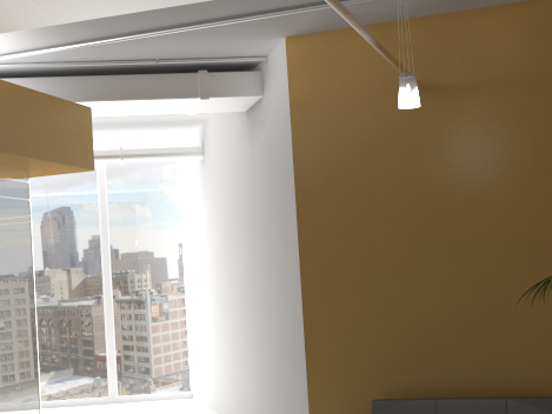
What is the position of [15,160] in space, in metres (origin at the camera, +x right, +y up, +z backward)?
(-2.54, 0.46, -10.05)

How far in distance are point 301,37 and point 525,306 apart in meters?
3.52

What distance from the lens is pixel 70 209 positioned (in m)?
18.3

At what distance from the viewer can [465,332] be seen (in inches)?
408

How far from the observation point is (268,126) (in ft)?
39.1

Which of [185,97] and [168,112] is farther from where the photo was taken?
[168,112]

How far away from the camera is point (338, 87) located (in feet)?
35.6

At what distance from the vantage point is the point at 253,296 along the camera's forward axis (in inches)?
517

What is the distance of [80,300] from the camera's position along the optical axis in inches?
718

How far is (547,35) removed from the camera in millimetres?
10298

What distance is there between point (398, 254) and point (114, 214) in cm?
892

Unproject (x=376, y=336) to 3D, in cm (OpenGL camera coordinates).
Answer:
(99, -131, -1060)

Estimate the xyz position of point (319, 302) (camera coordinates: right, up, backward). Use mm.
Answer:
(440, -984, -10782)

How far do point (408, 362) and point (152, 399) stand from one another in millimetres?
8773

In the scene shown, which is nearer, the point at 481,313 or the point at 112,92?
the point at 481,313

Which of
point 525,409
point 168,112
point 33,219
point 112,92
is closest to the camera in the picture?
point 525,409

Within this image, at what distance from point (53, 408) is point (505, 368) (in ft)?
32.4

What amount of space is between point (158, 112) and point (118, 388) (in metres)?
7.20

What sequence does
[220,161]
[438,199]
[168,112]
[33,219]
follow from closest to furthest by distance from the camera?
1. [438,199]
2. [168,112]
3. [220,161]
4. [33,219]

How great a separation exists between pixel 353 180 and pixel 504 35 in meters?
2.00

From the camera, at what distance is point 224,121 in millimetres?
14504

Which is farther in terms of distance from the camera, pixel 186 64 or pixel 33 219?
pixel 33 219

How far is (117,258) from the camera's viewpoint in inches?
726
